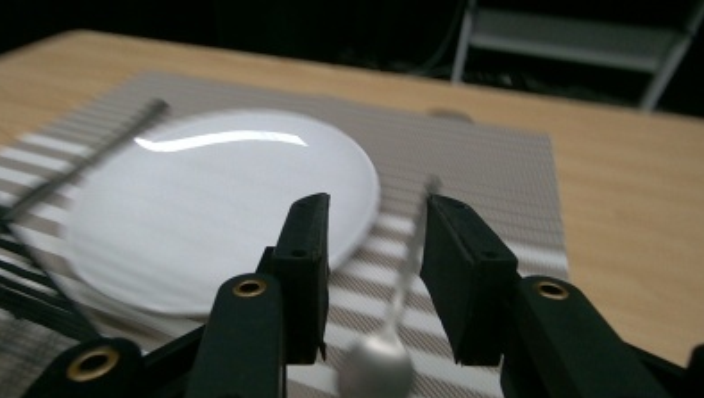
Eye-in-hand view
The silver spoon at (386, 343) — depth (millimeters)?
about 195 mm
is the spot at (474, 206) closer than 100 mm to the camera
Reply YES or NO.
NO
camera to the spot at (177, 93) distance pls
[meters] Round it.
about 0.41 m
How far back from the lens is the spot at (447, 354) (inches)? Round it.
about 8 in
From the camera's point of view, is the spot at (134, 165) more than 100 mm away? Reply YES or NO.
YES
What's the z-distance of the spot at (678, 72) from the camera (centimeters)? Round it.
about 163 cm
